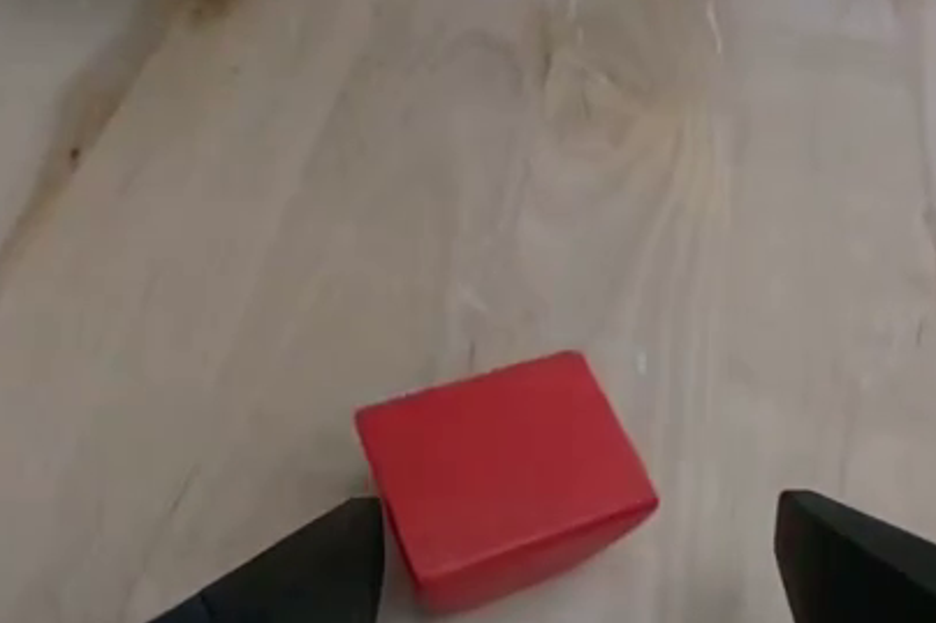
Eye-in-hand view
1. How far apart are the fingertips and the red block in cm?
1.2 centimetres.
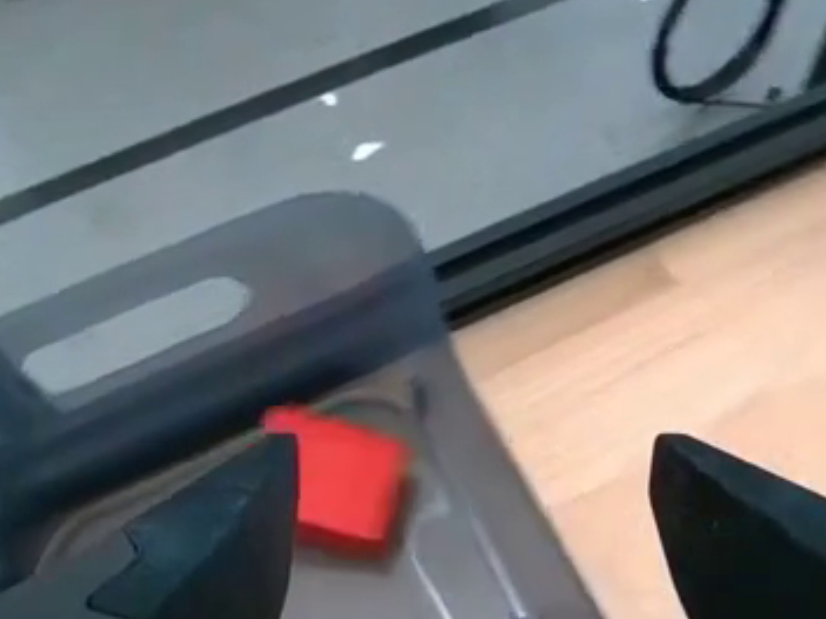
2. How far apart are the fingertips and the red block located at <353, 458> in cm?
10.0 centimetres.
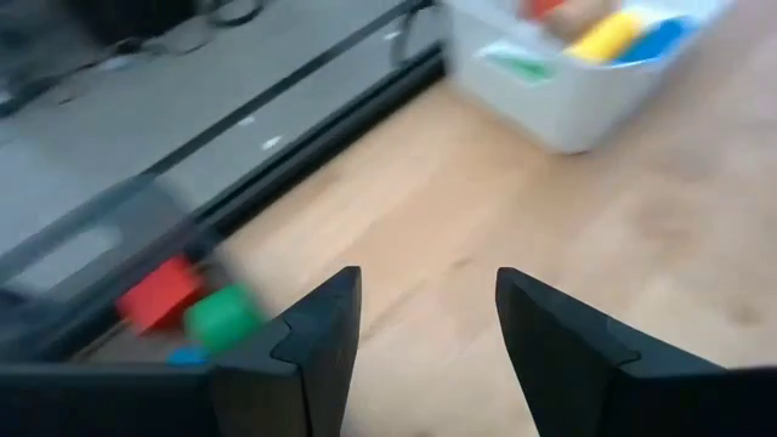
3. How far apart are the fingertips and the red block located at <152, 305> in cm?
18.9 centimetres.
